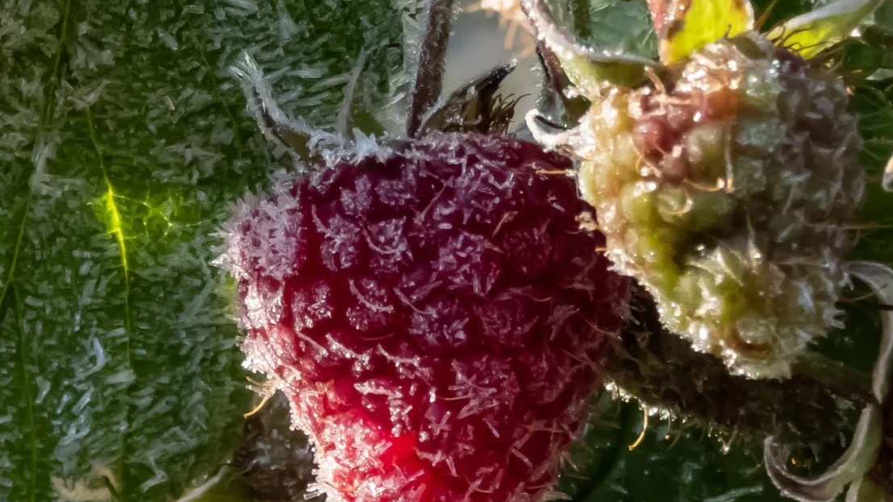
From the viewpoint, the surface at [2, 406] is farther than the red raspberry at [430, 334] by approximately 0.02 m.
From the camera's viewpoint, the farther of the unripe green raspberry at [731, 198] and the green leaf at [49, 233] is the green leaf.
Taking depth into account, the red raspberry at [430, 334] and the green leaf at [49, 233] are 0.03 m apart.
